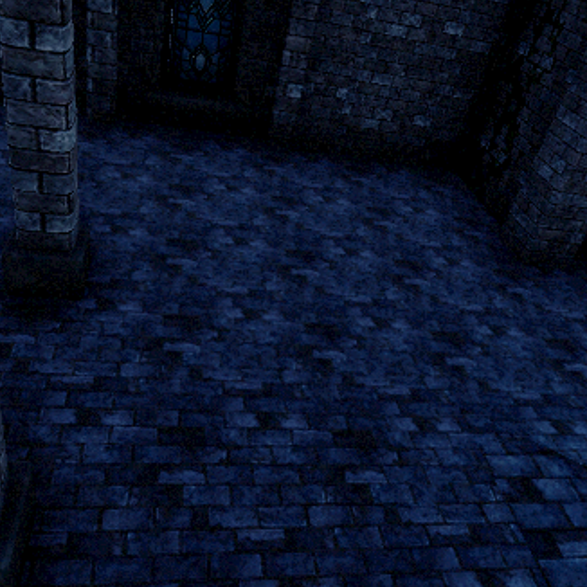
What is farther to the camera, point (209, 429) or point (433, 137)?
point (433, 137)

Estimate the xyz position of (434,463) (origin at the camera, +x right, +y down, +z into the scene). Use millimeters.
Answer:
(1238, 1495, 5026)

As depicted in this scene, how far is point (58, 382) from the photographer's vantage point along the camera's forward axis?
4899mm

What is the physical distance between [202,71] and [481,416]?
7.30 meters

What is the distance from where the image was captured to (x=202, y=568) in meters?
3.85

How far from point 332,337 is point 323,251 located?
1.78m

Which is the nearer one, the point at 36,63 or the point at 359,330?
the point at 36,63

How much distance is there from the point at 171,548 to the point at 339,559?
1192 millimetres

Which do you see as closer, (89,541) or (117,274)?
(89,541)

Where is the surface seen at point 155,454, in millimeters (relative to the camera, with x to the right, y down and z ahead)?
(-1087, 1276, 4509)

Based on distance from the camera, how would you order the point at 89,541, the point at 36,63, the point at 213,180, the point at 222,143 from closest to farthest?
1. the point at 89,541
2. the point at 36,63
3. the point at 213,180
4. the point at 222,143

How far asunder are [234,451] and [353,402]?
132 centimetres

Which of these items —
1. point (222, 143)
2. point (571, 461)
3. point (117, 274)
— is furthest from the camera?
point (222, 143)

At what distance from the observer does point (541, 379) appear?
633 cm

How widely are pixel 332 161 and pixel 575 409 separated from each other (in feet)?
19.6

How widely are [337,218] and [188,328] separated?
348 centimetres

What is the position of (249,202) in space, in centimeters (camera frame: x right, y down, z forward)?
(-64, -130, 832)

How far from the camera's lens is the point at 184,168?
8.80m

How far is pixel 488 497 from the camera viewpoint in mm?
4841

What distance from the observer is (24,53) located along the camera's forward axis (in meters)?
4.48

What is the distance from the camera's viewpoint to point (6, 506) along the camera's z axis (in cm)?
338

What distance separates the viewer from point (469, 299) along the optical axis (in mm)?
7381

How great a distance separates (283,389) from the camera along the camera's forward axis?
538 cm
